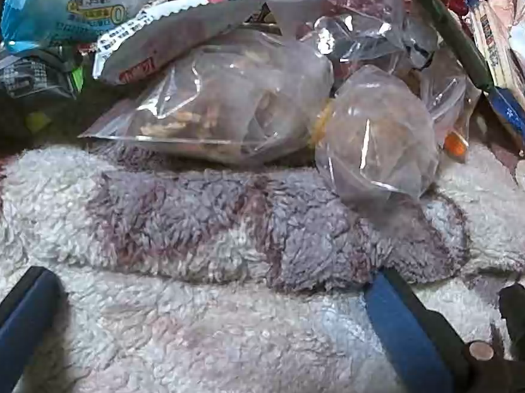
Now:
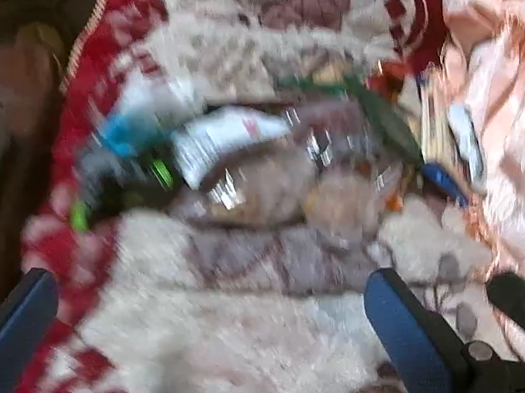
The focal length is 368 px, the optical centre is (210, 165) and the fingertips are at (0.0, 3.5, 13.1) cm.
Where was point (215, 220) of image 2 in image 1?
[149, 146]
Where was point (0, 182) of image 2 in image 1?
out of view
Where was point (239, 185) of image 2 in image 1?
[188, 86]
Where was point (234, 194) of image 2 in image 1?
[181, 96]
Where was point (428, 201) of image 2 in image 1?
[496, 152]
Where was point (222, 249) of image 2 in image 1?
[156, 199]
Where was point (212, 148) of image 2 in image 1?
[144, 23]
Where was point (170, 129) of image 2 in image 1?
[102, 21]
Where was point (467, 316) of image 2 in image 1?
out of view
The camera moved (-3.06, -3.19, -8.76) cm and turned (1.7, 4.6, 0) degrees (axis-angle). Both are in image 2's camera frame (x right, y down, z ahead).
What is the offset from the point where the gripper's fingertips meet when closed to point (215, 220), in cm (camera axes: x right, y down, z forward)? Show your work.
In image 1: (149, 146)
Lens distortion: small
Without the rotation = (149, 146) rotated by (-1.7, -4.6, 0) degrees = (118, 157)
Disparity in x = 118 - 215 = -97 px
Pixels from centre = 118 - 210 = -92 px
Depth = (focal length * move right - pixels from centre * move ahead) / disparity = (368 * (-3.06) - (-92) * (-8.76)) / (-97) = (-1126.08 - 805.92) / (-97) = -1932 / (-97) = 19.9 cm
Right of the camera = (x - centre x) * depth / focal length = (215 - 210) * 19.9 / 368 = 0.3 cm
Down from the camera = (y - centre y) * depth / focal length = (220 - 165) * 19.9 / 368 = 3.0 cm
From the fingertips = (right, down, depth) - fingertips = (0.3, 3.0, 19.9) - (0.0, 3.5, 13.1) = (0.3, -0.5, 6.8) cm
Between the fingers? no
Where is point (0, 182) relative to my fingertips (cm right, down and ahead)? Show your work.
In image 1: out of view, so can't triangulate
Depth by eye: about 20.8 cm
Right of the camera: about -13.4 cm
Down from the camera: about 1.1 cm
From the fingertips = (right, down, depth) - fingertips = (-13.4, 1.1, 20.8) - (0.0, 3.5, 13.1) = (-13.4, -2.4, 7.7) cm
Between the fingers? no
